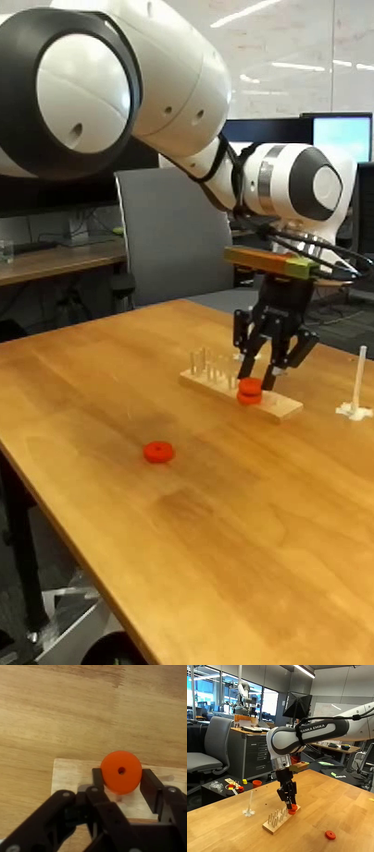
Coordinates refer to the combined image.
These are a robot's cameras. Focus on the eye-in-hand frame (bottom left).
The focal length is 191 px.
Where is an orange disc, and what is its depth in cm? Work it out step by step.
Position in the image: (121, 762)
Opposite edges: (116, 751), (128, 793)
Size in the image = sqrt((128 - 116)^2 + (793 - 751)^2) = 44 px
Actual size: about 3.7 cm
Distance from the camera = focal length * actual size / size in the image = 191 * 3.7 / 44 = 16.1 cm
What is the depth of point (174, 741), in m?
0.215
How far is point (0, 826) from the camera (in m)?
0.188
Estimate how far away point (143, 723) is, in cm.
21.5
